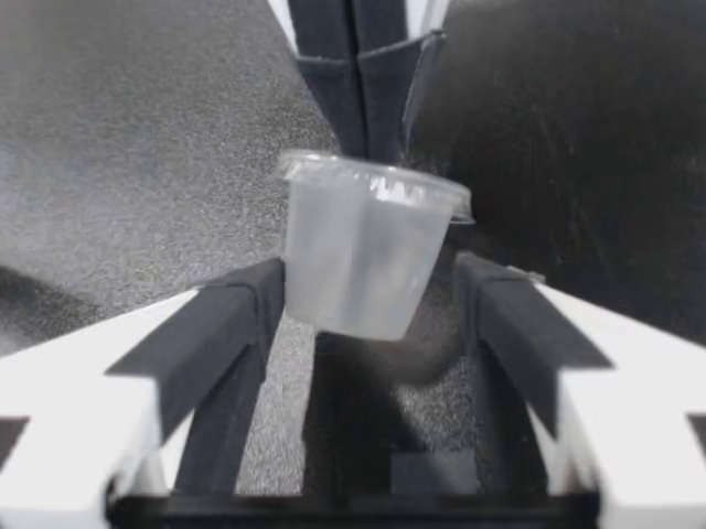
Q: Distance of point x=322, y=22 from the lens, in centimeters? Number only.
A: 11.4
Q: I'd like to know the distance between point x=107, y=148 and point x=639, y=154. Report lengths in centimeters. Number only.
A: 15.6
Q: What's the z-distance of point x=274, y=451 from the camera, in centimeters? Number only.
A: 16.2
Q: Need to know how much deeper point x=246, y=120 is than point x=602, y=115. Report lengths in centimeters. Number only.
A: 3.8
Q: depth of point x=97, y=280 relative to point x=639, y=154, how much more
Report lengths in centimeters. Number only.
A: 3.9
Q: What's the camera's distance to point x=107, y=148, in centimeters? Number only.
A: 22.3
